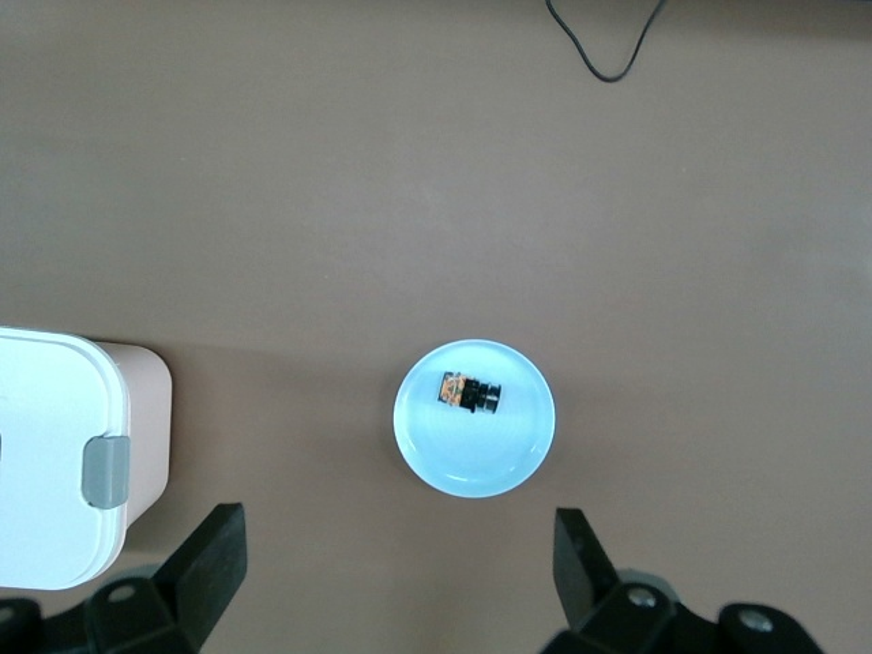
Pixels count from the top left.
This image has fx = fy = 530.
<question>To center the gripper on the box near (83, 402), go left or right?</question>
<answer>left</answer>
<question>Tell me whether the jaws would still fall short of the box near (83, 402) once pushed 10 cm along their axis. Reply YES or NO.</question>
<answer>YES</answer>
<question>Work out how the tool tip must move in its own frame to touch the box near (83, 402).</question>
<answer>30.7 cm to the left, then 4.2 cm down, then 30.7 cm forward</answer>
